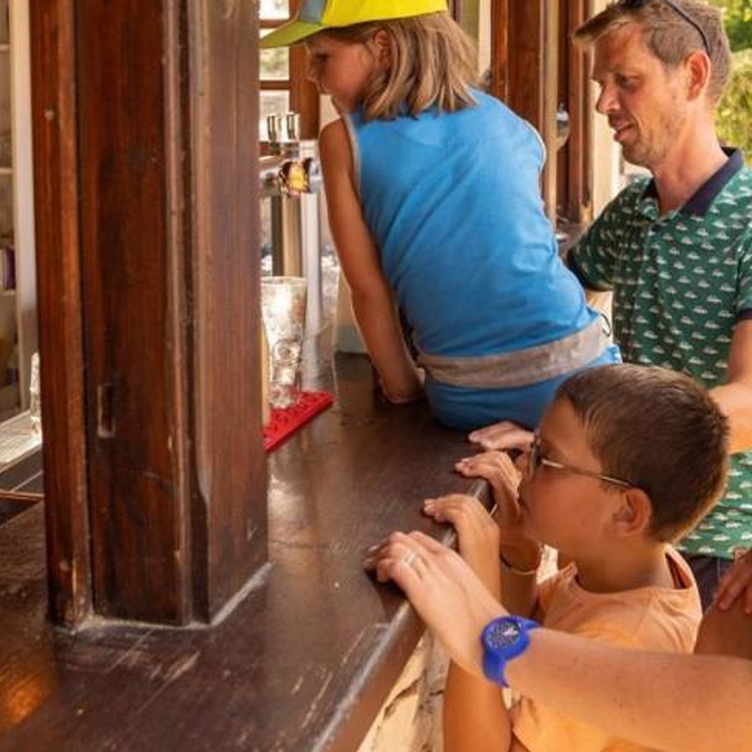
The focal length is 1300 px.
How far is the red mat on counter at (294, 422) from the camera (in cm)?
201.2
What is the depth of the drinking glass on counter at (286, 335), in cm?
213.7
